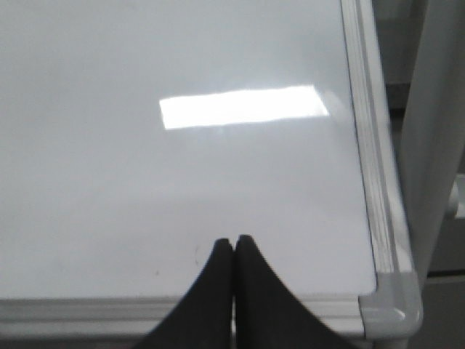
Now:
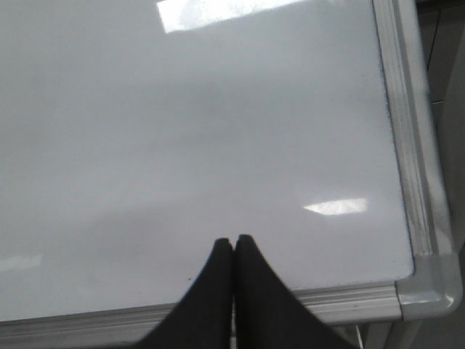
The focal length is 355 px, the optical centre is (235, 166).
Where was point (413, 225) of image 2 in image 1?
[376, 241]
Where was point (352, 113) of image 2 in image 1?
[324, 136]
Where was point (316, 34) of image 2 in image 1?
[297, 70]
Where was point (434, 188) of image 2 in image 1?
[395, 208]
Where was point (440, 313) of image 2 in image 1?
[402, 333]
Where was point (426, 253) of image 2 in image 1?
[388, 270]
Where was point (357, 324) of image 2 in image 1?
hidden
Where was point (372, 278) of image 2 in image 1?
[335, 291]
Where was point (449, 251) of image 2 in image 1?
[409, 270]
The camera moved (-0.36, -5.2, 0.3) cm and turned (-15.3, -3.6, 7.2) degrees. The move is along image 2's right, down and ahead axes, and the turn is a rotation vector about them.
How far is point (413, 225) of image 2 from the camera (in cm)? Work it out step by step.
Match in image 1: (376, 241)
Lens distortion: small
Without the rotation = (376, 241) rotated by (15.3, 3.6, -7.2) degrees = (403, 126)
Shift in y = 126 - 225 = -99 px
Pixels from centre = 126 - 166 = -40 px
Depth = (focal length * move down - pixels from centre * move ahead) / shift = (355 * (-5.2) - (-40) * 0.3) / (-99) = (-1846 - (-12)) / (-99) = -1834 / (-99) = 18.5 cm
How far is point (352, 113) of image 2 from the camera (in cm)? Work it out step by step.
Match in image 1: (324, 136)
Lens distortion: small
Without the rotation = (324, 136) rotated by (15.3, 3.6, -7.2) degrees = (344, 21)
Shift in y = 21 - 113 = -92 px
Pixels from centre = 21 - 166 = -145 px
Depth = (focal length * move down - pixels from centre * move ahead) / shift = (355 * (-5.2) - (-145) * 0.3) / (-92) = (-1846 - (-43.5)) / (-92) = -1802.5 / (-92) = 19.6 cm
